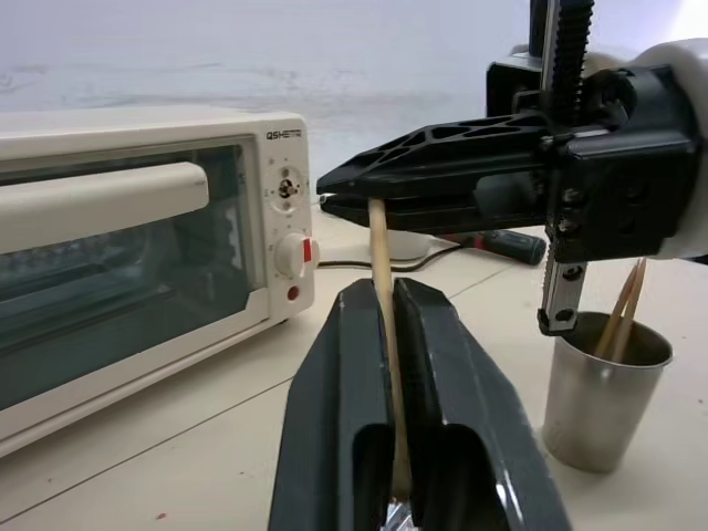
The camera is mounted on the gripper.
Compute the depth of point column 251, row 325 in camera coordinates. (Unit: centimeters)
35.7 centimetres
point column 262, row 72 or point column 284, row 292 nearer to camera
point column 284, row 292
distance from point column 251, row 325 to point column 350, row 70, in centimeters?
58.4 centimetres
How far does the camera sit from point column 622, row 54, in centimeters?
15.5 centimetres
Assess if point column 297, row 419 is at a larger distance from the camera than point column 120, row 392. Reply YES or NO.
NO
